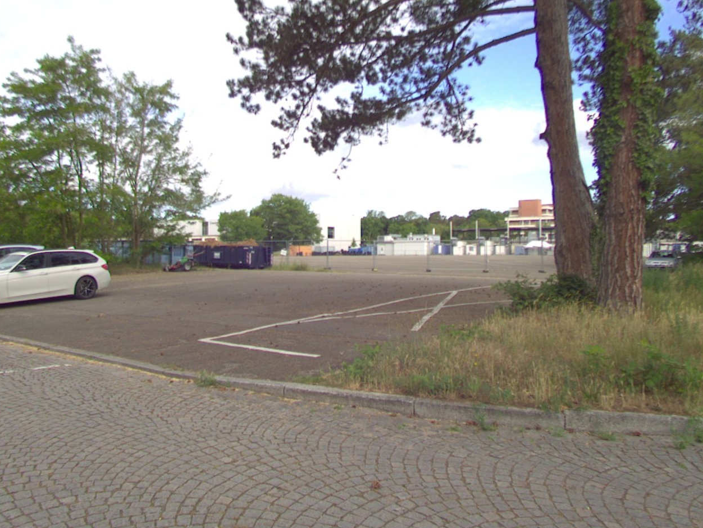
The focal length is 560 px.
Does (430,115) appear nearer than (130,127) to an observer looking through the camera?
Yes

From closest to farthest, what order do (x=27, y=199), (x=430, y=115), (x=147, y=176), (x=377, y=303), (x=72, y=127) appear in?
(x=377, y=303) → (x=430, y=115) → (x=72, y=127) → (x=27, y=199) → (x=147, y=176)

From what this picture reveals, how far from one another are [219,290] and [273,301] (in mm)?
4063

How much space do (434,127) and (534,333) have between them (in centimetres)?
938

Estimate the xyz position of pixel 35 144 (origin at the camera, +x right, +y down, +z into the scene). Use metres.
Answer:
(-14.44, -5.25, 24.02)

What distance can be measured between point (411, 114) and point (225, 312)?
615 cm

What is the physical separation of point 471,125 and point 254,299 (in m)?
7.84

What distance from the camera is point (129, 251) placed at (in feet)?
93.4

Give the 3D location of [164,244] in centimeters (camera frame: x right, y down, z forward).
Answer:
(-959, -97, 2785)

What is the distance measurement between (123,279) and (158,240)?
486 centimetres

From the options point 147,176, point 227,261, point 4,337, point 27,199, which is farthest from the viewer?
point 227,261

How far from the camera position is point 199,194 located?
28519 mm

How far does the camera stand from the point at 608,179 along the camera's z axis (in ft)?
32.1

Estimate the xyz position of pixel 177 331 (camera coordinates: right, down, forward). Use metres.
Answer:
(-3.16, 1.19, 9.92)

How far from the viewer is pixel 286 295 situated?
16.1 metres

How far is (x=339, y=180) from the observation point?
582 inches

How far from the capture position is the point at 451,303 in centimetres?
1373

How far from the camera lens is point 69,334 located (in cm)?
992

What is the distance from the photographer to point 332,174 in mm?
14620

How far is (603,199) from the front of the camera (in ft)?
32.6

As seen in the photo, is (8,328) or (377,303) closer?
(8,328)

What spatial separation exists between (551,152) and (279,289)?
9.66 meters

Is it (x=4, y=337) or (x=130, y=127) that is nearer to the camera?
(x=4, y=337)
